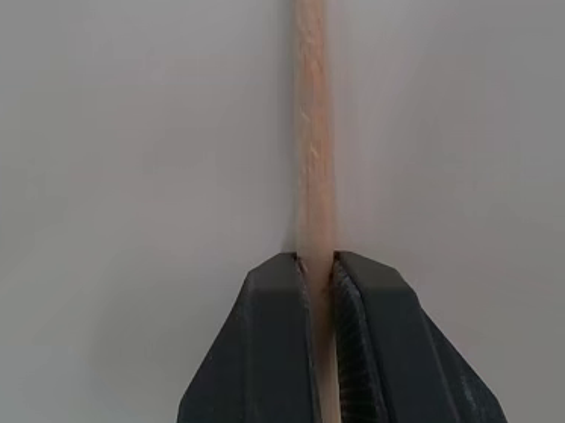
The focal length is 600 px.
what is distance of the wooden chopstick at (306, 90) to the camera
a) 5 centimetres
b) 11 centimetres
b)
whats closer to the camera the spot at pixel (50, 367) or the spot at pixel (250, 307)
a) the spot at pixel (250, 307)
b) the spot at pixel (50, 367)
a)
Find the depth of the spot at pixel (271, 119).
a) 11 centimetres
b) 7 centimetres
a)
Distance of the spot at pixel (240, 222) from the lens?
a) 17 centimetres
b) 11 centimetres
b)
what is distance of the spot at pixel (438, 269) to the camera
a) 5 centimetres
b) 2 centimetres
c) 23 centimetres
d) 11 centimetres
d)
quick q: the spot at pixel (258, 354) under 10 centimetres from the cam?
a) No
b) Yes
b)
